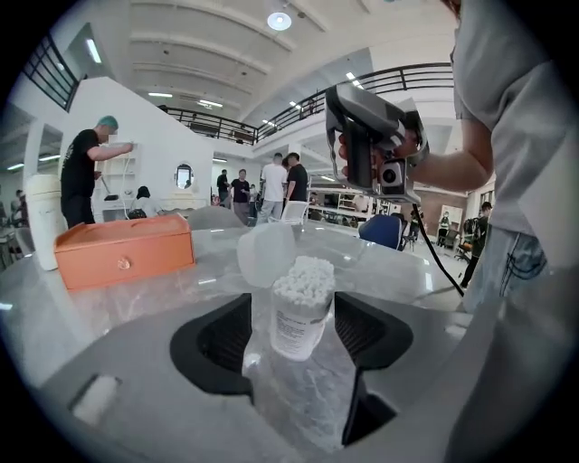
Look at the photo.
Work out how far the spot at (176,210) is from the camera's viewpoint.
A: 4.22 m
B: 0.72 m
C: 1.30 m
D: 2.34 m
D
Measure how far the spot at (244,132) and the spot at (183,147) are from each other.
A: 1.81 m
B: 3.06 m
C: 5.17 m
B
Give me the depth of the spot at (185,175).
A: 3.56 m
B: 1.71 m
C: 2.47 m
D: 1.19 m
C
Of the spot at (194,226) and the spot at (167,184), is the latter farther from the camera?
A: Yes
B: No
A
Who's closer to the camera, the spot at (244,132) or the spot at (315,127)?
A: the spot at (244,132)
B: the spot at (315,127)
B
